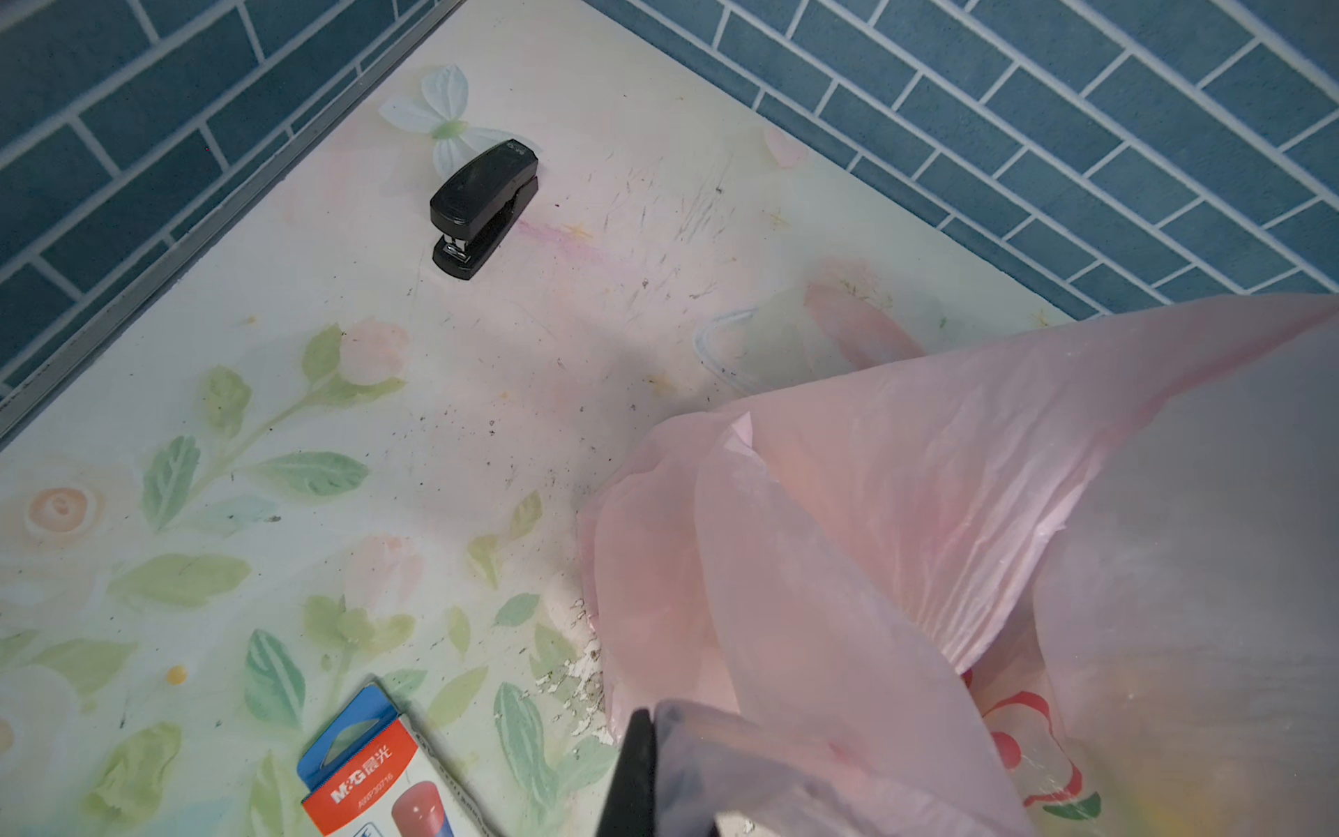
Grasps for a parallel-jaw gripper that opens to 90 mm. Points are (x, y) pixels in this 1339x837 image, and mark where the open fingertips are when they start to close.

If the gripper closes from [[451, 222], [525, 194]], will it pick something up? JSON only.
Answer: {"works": false, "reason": "too_narrow"}

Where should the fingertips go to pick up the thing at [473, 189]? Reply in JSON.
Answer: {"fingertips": [[423, 216], [506, 253]]}

